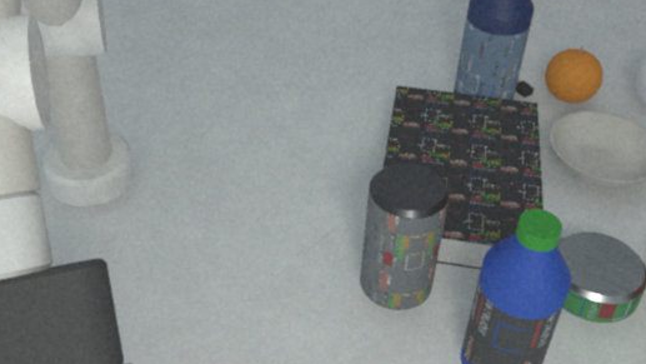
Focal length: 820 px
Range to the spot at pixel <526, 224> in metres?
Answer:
About 0.583 m.
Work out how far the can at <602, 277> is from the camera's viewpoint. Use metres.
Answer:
The can at <602, 277> sits about 0.722 m away.
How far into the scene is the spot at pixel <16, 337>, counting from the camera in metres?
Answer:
Around 0.437 m.
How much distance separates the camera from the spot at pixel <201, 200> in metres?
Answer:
Maybe 0.824 m.
